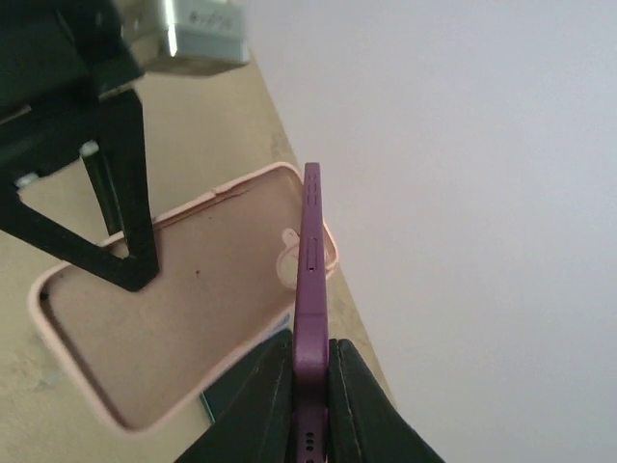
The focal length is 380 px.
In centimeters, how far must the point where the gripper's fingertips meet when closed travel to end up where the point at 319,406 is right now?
1.8

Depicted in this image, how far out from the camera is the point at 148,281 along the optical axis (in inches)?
6.48

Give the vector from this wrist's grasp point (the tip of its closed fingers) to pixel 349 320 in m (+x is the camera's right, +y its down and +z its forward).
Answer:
(0.064, 0.112, 0.507)

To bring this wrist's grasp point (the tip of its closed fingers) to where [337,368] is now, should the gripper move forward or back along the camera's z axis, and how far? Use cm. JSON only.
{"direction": "back", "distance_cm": 1.9}

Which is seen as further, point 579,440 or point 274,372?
point 579,440

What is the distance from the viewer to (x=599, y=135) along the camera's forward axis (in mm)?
406

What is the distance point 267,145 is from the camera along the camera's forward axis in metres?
0.61

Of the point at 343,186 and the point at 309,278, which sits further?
the point at 343,186

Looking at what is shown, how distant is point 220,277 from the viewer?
193 millimetres

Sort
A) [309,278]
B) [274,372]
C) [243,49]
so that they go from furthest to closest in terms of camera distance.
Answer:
[243,49]
[309,278]
[274,372]

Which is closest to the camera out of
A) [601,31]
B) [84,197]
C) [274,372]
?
[274,372]

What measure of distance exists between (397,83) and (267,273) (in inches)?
16.45

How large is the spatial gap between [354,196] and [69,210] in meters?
0.39

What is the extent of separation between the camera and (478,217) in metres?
0.49

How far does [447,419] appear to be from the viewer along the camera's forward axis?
0.56m

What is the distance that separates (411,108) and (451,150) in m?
0.08

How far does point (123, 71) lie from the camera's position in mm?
119

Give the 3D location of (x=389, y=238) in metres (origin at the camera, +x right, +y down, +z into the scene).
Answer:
(0.123, 0.014, 0.575)

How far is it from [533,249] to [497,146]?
0.442ft

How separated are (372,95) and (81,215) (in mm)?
412

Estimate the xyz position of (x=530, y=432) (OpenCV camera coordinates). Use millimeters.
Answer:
(295, 270, 496)

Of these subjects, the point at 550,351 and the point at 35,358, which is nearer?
the point at 35,358

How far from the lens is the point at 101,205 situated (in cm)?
16.9

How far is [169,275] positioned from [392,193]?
17.17 inches

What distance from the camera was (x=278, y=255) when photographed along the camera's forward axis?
22.3 centimetres

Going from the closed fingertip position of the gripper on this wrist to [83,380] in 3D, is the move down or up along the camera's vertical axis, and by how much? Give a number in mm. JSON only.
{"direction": "down", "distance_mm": 23}

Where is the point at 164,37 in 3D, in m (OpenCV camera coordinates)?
(-0.055, -0.073, 0.142)
